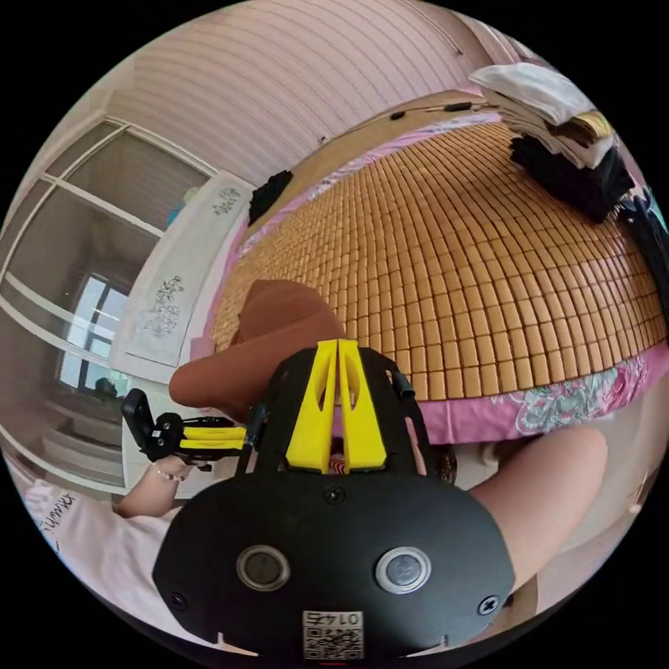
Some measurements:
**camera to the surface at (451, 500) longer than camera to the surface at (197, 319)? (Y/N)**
N

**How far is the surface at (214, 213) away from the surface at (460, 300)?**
I'd say 173.6cm.

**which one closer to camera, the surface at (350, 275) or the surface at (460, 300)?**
The nearer one is the surface at (460, 300).

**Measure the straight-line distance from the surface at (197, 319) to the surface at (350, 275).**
Around 111.7cm.

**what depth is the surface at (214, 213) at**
About 116.2cm from the camera.

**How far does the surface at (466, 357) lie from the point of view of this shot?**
It's about 22.0cm away.

